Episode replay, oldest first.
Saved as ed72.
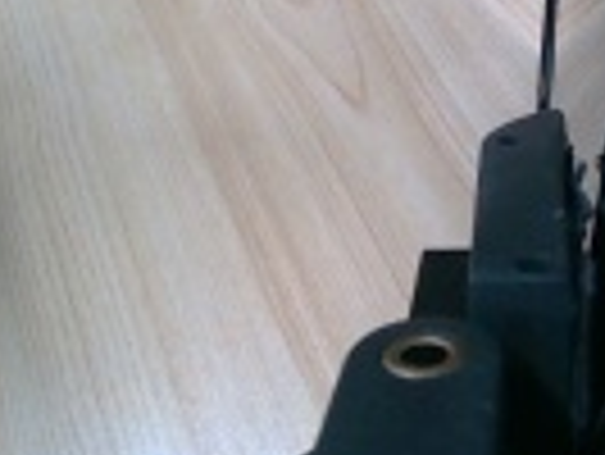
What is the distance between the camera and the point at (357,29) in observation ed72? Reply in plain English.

The point at (357,29) in observation ed72 sits about 28 centimetres away.

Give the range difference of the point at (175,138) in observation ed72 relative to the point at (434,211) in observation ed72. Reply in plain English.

Around 4 centimetres deeper.

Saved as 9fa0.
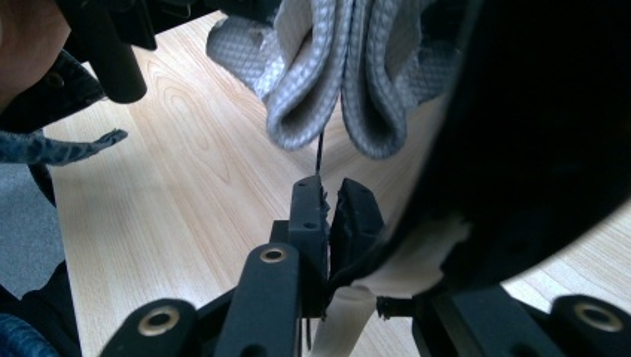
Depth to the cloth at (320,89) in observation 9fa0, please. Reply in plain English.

It's roughly 10 centimetres from the lens.

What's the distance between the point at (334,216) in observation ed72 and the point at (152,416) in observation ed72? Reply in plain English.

Best guess: 6 centimetres.

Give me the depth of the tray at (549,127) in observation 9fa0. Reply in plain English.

Close to 3 centimetres.

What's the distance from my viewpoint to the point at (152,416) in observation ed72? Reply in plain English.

Approximately 23 centimetres.

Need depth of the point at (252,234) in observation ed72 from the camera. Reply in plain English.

25 centimetres or so.

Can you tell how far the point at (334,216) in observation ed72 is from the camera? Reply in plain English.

25 centimetres.

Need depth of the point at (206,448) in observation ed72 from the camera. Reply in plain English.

The depth is 22 centimetres.

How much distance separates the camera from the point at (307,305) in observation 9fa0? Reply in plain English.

It's about 8 centimetres away.

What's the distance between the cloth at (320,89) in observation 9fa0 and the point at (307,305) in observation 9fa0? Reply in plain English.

That's roughly 6 centimetres.

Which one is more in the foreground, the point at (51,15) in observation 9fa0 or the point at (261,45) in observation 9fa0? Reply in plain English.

The point at (261,45) in observation 9fa0, by the look of it.

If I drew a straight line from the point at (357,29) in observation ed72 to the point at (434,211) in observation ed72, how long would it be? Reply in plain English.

Around 7 centimetres, point to point.

